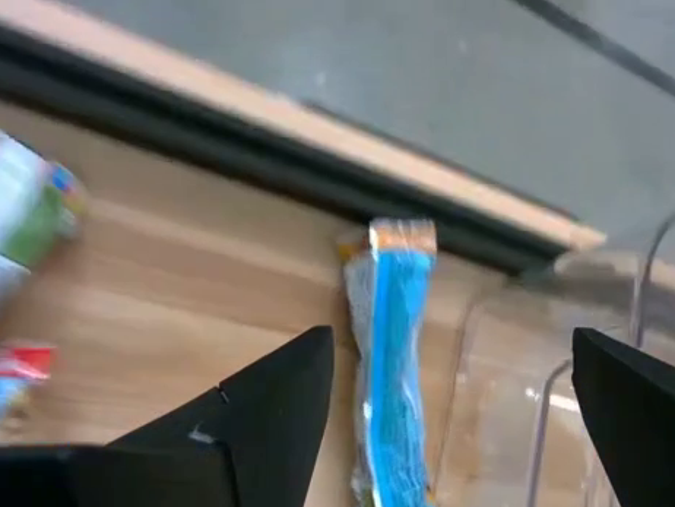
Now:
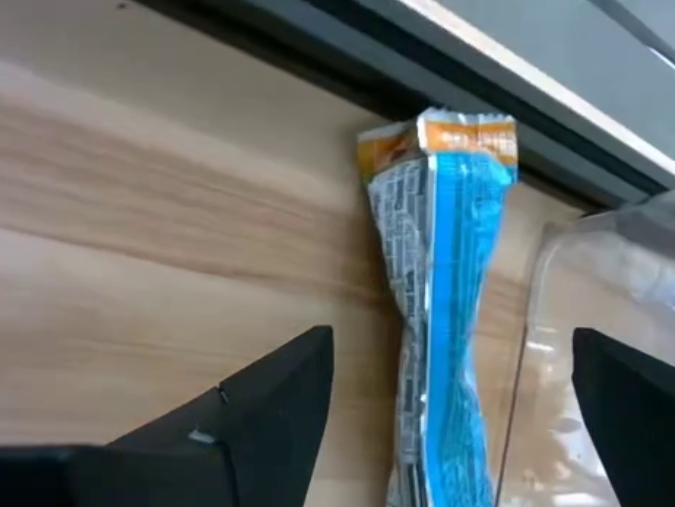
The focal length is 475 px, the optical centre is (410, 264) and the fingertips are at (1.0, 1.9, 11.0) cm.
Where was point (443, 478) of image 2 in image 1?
[384, 457]
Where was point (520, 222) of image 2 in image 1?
[455, 287]
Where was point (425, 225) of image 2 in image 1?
[368, 293]
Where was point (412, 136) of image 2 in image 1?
[368, 238]
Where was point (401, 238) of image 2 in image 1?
[359, 303]
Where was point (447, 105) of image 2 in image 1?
[392, 216]
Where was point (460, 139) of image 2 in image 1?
[398, 239]
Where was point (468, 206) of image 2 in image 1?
[394, 281]
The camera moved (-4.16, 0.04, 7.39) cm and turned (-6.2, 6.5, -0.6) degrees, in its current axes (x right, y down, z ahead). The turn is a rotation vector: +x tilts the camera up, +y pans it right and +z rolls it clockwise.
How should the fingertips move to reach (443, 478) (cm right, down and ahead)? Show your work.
Same point in image 1: (384, 457)
Lens distortion: small
With the camera's turn undone = (384, 457) rotated by (6.2, -6.5, 0.6) degrees = (330, 401)
Shift in x = 330 − 443 = -113 px
Pixels from centre = 330 − 410 = -80 px
Depth = (focal length × move right − pixels from centre × move ahead) / shift = (475 × (-4.16) − (-80) × 7.39) / (-113) = (-1976 − (-591.2)) / (-113) = -1384.8 / (-113) = 12.3 cm
Right of the camera = (x − centre x) × depth / focal length = (443 − 410) × 12.3 / 475 = 0.9 cm
Down from the camera = (y − centre y) × depth / focal length = (478 − 264) × 12.3 / 475 = 5.5 cm
From the fingertips = (right, down, depth) − fingertips = (0.9, 5.5, 12.3) − (1.0, 1.9, 11.0) = (-0.1, 3.6, 1.3) cm
Between the fingers? no
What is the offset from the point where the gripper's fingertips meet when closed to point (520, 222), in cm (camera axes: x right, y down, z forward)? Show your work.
Same point in image 1: (455, 287)
Lens distortion: small
With the camera's turn undone = (455, 287) rotated by (6.2, -6.5, 0.6) degrees = (401, 236)
Shift in x = 401 − 520 = -119 px
Pixels from centre = 401 − 410 = -9 px
Depth = (focal length × move right − pixels from centre × move ahead) / shift = (475 × (-4.16) − (-9) × 7.39) / (-119) = (-1976 − (-66.51)) / (-119) = -1909.49 / (-119) = 16.0 cm
Right of the camera = (x − centre x) × depth / focal length = (520 − 410) × 16.0 / 475 = 3.7 cm
Down from the camera = (y − centre y) × depth / focal length = (222 − 264) × 16.0 / 475 = -1.4 cm
From the fingertips = (right, down, depth) − fingertips = (3.7, -1.4, 16.0) − (1.0, 1.9, 11.0) = (2.7, -3.3, 5.0) cm
Between the fingers? no
